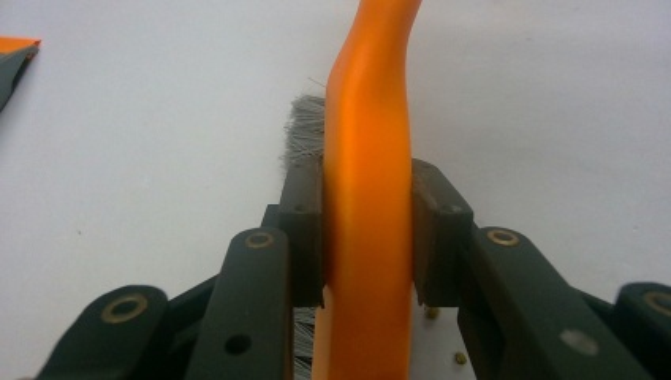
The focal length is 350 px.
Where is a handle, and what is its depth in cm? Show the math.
Position in the image: (367, 159)
Opposite edges: (323, 188), (410, 191)
Size in the image = √((410 - 323)² + (191 - 188)²) = 87 px
Real size ≈ 2.2 cm
Distance from the camera = focal length × real size / size in the image = 350 × 2.2 / 87 = 8.9 cm
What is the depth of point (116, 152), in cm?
18.8
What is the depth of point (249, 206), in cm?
15.7
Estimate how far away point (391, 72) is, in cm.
8.5
